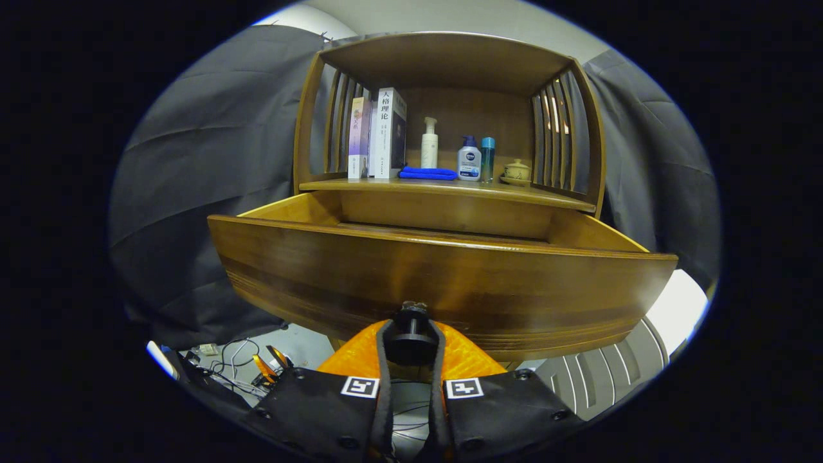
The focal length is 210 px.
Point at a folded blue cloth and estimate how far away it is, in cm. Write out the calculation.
Position in the image: (428, 172)
Edge pixels: (399, 172), (457, 175)
Size in the image = √((457 - 399)² + (175 - 172)²) = 58 px
Physical size ≈ 13.6 cm
Distance = focal length × physical size / size in the image = 210 × 13.6 / 58 = 49.2 cm
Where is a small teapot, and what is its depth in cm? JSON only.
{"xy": [516, 172], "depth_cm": 49.1}
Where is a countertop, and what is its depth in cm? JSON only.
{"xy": [451, 188], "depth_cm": 30.1}
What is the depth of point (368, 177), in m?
0.485
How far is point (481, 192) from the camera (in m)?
0.293
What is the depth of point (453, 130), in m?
0.562
